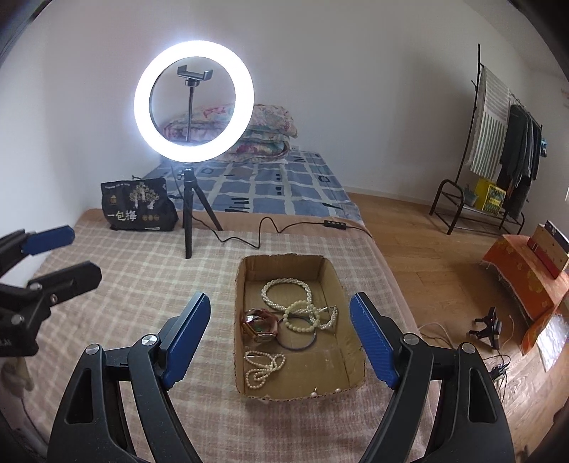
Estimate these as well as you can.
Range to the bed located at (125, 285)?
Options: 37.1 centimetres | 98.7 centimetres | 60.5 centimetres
37.1 centimetres
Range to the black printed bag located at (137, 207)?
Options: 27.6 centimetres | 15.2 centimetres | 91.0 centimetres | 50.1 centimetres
50.1 centimetres
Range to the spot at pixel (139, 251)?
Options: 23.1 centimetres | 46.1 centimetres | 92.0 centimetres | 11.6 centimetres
46.1 centimetres
